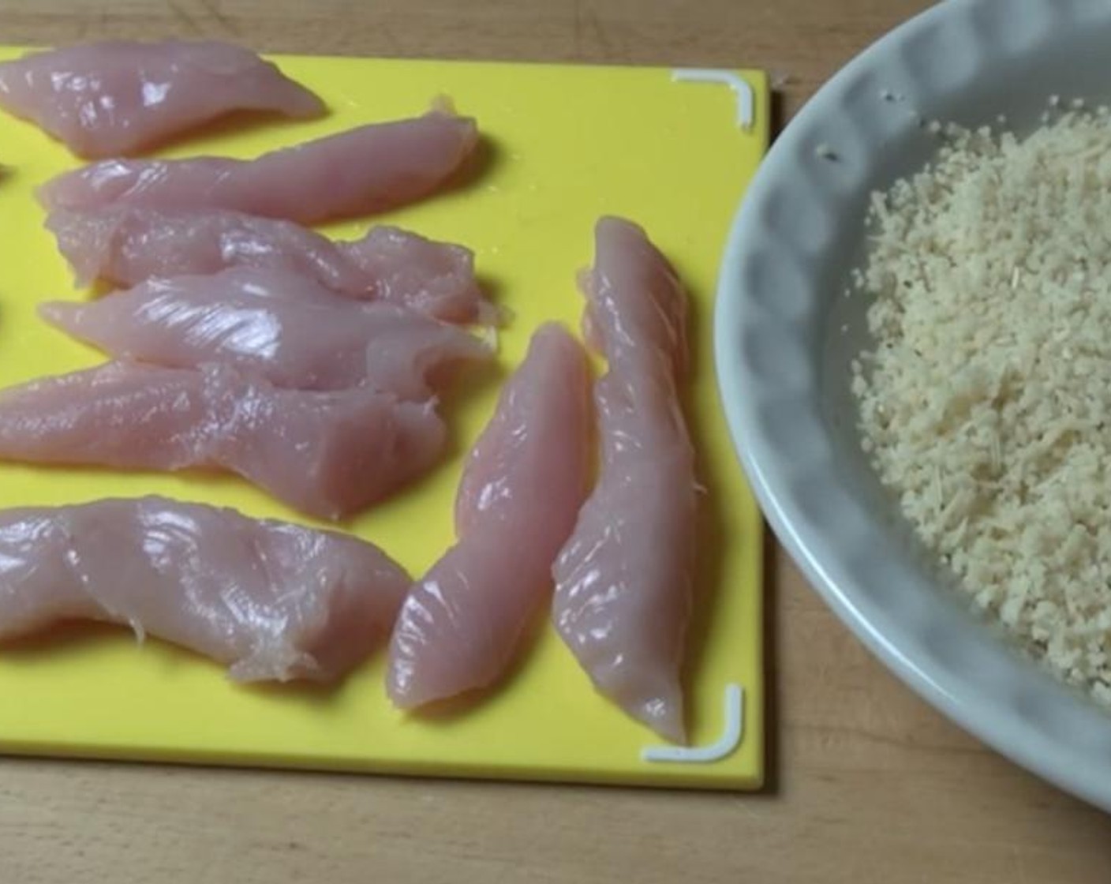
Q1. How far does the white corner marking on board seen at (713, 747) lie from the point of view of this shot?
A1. 70.2 cm

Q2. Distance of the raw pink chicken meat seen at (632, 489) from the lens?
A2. 73.0 cm

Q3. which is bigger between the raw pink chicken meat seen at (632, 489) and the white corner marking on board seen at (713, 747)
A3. the raw pink chicken meat

